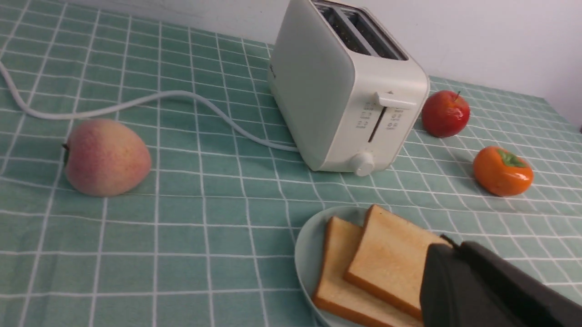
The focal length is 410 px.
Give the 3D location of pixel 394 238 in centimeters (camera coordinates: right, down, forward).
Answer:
(10.8, 7.5, 44.2)

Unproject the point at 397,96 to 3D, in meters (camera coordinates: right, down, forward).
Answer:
(0.115, -0.081, 0.457)

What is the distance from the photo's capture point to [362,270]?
0.392 meters

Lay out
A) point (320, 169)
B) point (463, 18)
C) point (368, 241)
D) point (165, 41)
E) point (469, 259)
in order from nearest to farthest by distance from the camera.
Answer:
1. point (469, 259)
2. point (368, 241)
3. point (320, 169)
4. point (165, 41)
5. point (463, 18)

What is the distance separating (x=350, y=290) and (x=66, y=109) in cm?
37.0

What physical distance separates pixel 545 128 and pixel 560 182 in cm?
24.2

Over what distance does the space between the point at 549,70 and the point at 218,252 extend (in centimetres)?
100.6

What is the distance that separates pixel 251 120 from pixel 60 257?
0.315 metres

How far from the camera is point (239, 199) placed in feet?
1.507

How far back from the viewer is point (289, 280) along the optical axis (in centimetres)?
40.5

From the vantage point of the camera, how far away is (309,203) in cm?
49.1

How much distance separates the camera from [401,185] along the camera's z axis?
58.2 centimetres

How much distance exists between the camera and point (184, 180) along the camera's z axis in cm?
45.4

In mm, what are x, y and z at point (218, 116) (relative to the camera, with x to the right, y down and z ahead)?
(-102, -72, 556)

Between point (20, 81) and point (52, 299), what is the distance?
0.286 m

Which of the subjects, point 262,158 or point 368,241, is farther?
point 262,158

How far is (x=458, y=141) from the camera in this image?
74.9 centimetres

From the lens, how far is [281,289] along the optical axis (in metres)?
0.394

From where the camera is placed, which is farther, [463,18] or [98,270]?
[463,18]

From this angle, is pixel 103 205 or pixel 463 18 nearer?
pixel 103 205

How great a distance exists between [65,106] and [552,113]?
1.102 meters

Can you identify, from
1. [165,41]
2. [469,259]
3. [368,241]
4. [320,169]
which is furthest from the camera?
[165,41]

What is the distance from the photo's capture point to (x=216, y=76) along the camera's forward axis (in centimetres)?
64.2
